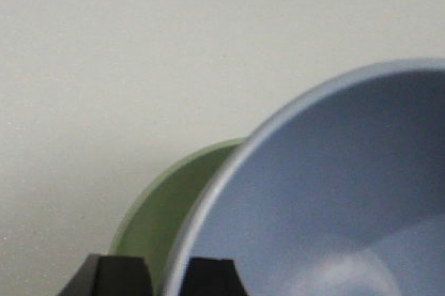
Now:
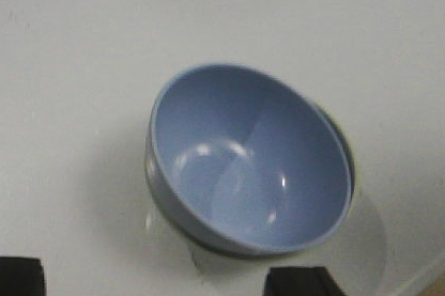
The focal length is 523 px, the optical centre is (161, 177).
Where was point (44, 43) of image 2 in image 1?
out of view
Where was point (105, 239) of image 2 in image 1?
out of view
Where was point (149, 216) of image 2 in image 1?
out of view
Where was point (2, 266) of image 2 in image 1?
on the gripper
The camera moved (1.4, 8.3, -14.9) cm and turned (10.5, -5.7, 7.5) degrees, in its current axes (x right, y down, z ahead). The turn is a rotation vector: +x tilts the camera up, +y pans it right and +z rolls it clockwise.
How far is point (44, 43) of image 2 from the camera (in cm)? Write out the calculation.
In image 1: out of view, so can't triangulate
Depth ≈ 44.0 cm
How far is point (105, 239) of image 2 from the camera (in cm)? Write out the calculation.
In image 1: out of view, so can't triangulate
Depth ≈ 36.6 cm
